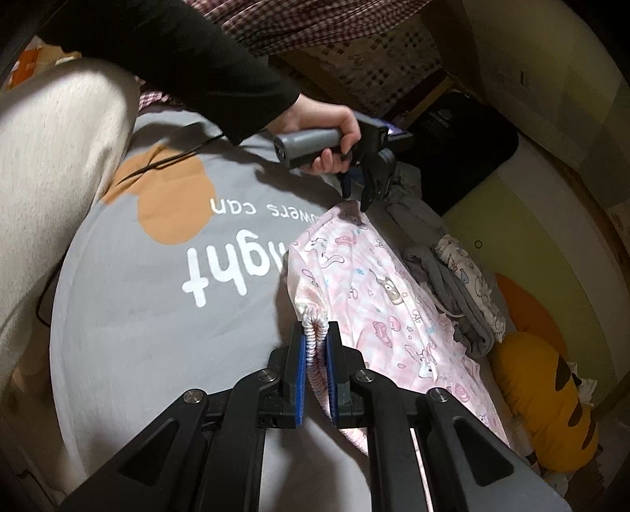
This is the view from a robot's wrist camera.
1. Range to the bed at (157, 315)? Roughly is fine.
around 105 millimeters
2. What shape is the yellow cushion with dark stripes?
It is plump and rounded, like a stuffed toy.
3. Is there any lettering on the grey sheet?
Yes, white lettering.
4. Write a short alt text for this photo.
Two grippers, one of them held by a person's hand, hold a piece of printed fabric over a bed.
